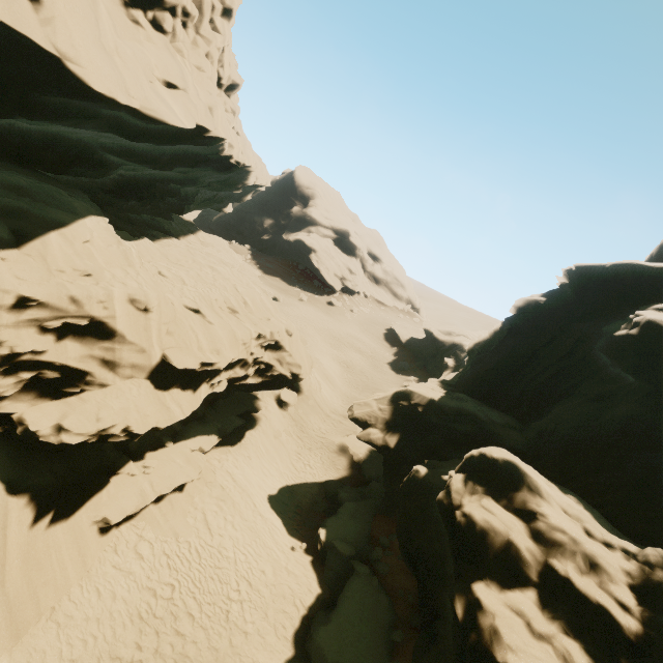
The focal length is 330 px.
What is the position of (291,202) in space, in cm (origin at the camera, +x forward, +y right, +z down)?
(7150, -860, -2782)

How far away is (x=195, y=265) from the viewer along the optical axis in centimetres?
1964

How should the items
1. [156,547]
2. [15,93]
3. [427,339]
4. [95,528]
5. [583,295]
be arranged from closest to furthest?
[15,93], [95,528], [156,547], [583,295], [427,339]

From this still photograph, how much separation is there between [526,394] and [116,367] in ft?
63.2

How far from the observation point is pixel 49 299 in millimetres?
9688

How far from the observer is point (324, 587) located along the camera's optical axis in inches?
521

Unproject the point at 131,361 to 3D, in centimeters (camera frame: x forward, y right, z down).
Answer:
(1162, -703, 104)

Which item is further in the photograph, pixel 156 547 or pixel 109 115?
pixel 156 547

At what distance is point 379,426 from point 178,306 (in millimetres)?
11900

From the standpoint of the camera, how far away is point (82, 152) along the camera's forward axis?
16.0m

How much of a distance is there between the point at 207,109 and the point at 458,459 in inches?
702

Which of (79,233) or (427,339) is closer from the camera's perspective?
(79,233)

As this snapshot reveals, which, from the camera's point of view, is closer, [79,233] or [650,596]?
[650,596]

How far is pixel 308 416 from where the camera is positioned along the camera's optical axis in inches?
1021

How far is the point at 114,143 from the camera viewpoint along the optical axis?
1506 cm

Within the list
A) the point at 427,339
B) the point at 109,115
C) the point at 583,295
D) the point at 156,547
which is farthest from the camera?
the point at 427,339

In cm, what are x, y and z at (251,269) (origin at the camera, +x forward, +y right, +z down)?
(3325, -805, -618)

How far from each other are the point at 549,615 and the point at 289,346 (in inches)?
603

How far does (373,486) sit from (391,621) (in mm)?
7460

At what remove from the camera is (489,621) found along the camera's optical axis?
759cm

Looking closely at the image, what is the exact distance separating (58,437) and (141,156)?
42.6ft

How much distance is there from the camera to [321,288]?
58094 mm

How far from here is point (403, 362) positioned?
141ft
